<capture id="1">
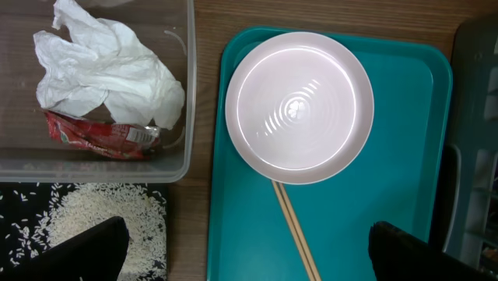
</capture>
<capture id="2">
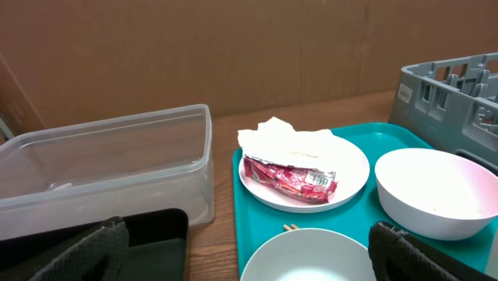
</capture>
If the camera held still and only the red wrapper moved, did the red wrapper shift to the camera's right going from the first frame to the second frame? Yes.
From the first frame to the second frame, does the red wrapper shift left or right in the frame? Right.
